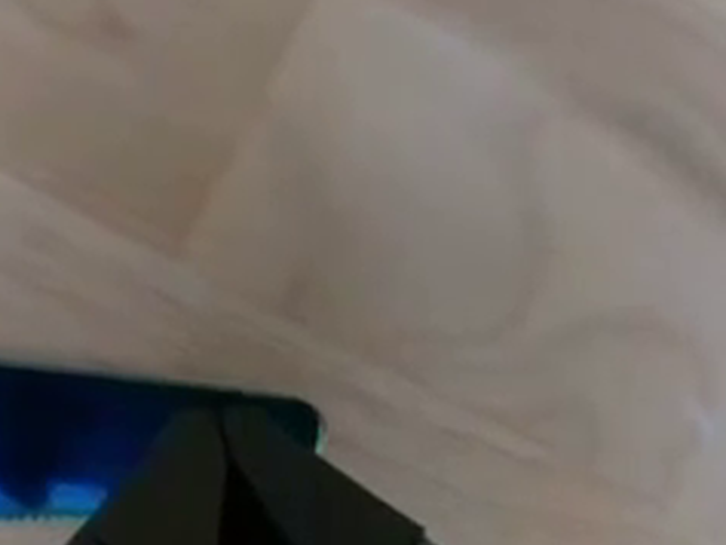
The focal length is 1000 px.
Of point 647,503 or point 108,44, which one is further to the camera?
point 647,503

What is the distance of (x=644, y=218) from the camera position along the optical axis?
0.319 feet

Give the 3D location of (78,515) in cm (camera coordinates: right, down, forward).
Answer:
(-2.8, 2.5, 9.6)

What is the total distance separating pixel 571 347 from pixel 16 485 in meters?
0.055

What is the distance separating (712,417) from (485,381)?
22 mm

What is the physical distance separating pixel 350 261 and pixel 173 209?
0.056ft

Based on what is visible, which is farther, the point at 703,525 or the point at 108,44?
the point at 703,525

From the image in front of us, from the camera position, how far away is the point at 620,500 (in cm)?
10.4

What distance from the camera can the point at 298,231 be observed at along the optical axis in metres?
0.091

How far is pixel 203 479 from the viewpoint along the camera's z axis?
3.39 inches

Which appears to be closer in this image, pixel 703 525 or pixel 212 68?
pixel 212 68

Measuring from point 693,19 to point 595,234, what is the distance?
0.065ft

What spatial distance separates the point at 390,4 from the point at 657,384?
0.143 feet

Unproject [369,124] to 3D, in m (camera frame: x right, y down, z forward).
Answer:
(0.000, -0.013, 0.090)

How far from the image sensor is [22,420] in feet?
0.301

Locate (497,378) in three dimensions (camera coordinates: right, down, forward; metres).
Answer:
(0.012, 0.010, 0.098)

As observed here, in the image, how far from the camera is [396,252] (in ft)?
0.307

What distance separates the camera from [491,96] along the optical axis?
92 millimetres

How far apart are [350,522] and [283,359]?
2.0cm

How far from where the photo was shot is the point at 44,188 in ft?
0.280

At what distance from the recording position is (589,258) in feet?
0.319
